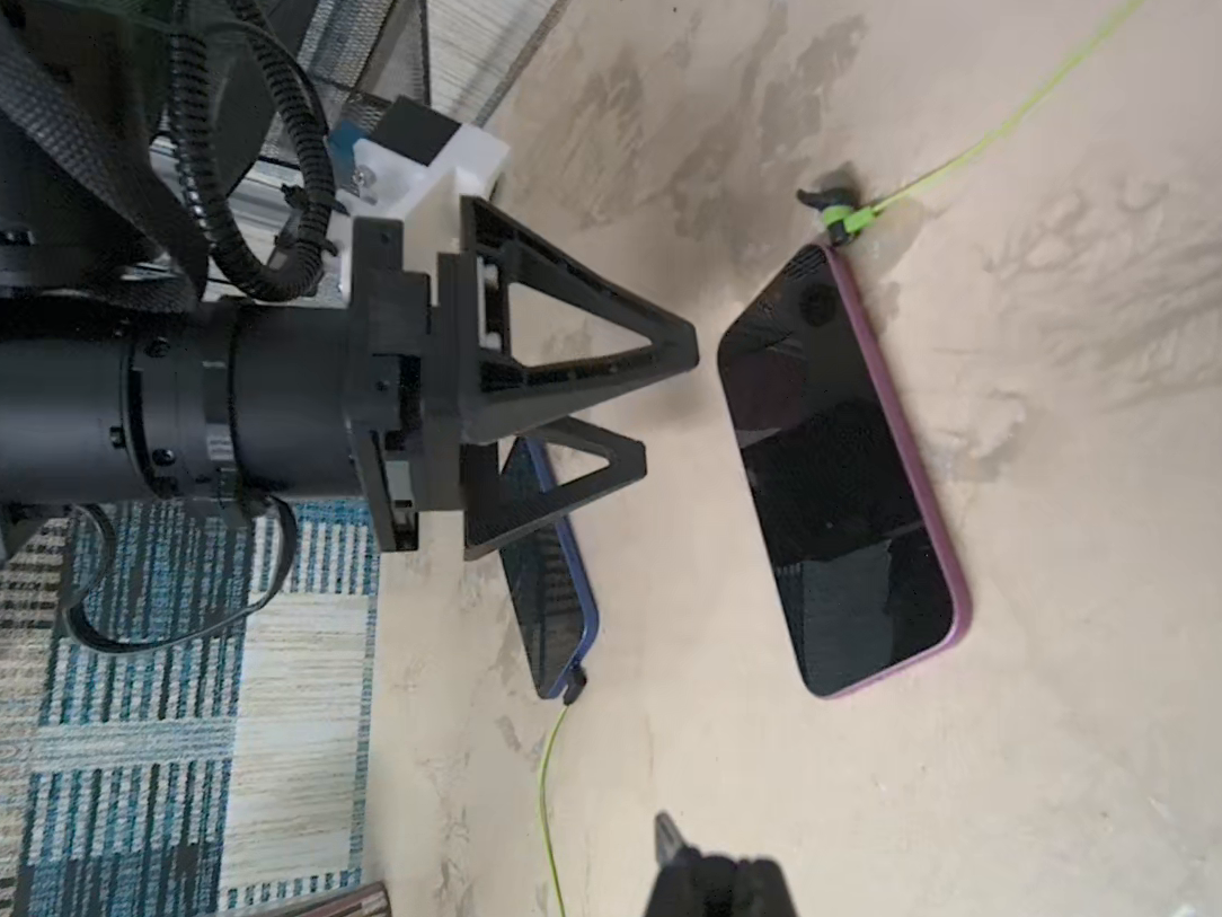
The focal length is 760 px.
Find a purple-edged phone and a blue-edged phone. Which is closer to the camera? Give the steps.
Purple-edged phone: at (868, 578), depth ~ 25.9 cm
Blue-edged phone: at (552, 600), depth ~ 43.7 cm
Compare the depths: 25.9 < 43.7
Closer to the camera: purple-edged phone
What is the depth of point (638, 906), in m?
0.355
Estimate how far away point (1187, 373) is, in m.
0.192
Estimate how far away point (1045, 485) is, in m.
0.218
